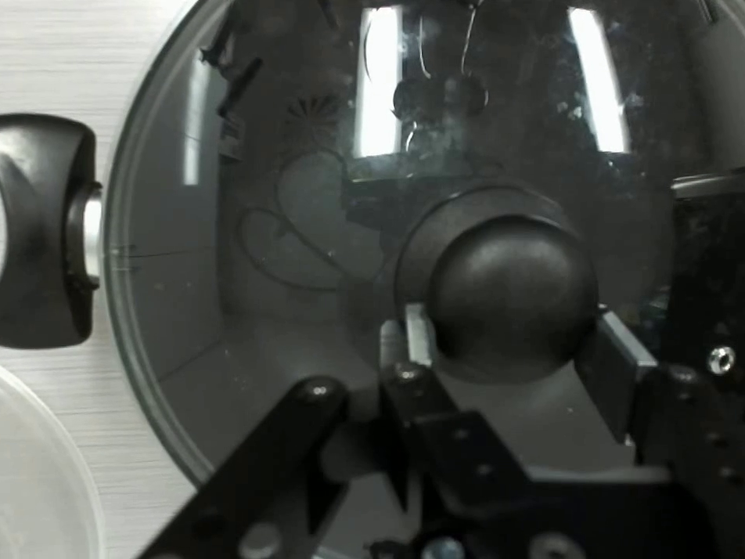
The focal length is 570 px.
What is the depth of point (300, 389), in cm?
11.7
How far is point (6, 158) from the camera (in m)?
0.190
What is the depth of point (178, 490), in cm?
32.7
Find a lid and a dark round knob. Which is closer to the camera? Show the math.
Lid: at (431, 86), depth ≈ 19.5 cm
Dark round knob: at (511, 299), depth ≈ 15.8 cm
Depths: 15.8 < 19.5
Closer to the camera: dark round knob
